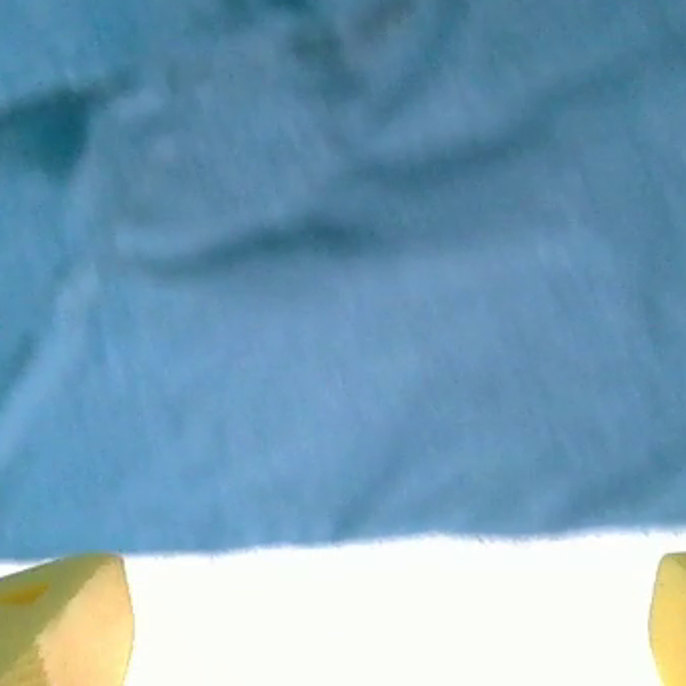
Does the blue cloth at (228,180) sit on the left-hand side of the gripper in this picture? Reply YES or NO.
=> YES.
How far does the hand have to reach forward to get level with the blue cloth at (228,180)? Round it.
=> 7 in along the approach axis.
